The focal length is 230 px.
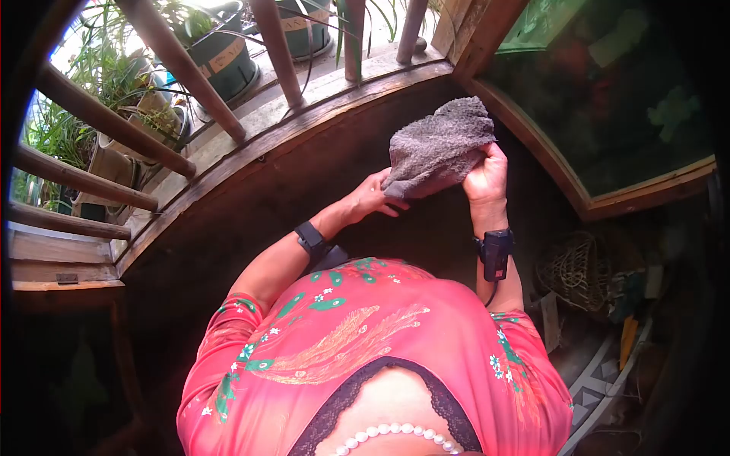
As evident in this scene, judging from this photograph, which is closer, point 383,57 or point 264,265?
point 264,265

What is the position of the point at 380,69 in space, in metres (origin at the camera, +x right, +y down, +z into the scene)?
(0.027, -0.303, 0.369)

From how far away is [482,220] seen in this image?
0.996 ft

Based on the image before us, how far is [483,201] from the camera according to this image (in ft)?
0.971

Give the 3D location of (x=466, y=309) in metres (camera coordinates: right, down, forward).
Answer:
(0.109, 0.086, 0.226)

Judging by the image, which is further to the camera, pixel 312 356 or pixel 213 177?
pixel 213 177

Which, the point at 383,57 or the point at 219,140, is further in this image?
the point at 383,57

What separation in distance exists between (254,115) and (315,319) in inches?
13.82

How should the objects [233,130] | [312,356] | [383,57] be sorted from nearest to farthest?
[312,356] < [233,130] < [383,57]

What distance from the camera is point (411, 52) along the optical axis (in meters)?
0.343

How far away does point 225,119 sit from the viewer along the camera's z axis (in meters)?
0.275

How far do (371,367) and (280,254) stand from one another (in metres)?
0.226

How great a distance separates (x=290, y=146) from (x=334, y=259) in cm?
20.9

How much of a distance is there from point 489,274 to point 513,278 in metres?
0.070

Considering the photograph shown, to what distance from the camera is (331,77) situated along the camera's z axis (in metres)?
0.360

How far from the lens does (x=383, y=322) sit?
0.202 m

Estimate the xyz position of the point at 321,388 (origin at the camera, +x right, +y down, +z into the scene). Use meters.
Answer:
(-0.033, 0.118, 0.143)

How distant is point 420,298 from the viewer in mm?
231

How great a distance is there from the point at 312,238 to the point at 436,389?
274 mm

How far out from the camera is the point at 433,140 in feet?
0.973

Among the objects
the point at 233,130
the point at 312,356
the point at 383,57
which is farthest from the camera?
the point at 383,57

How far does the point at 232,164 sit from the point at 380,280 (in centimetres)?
30.6

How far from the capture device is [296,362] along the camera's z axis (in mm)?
165
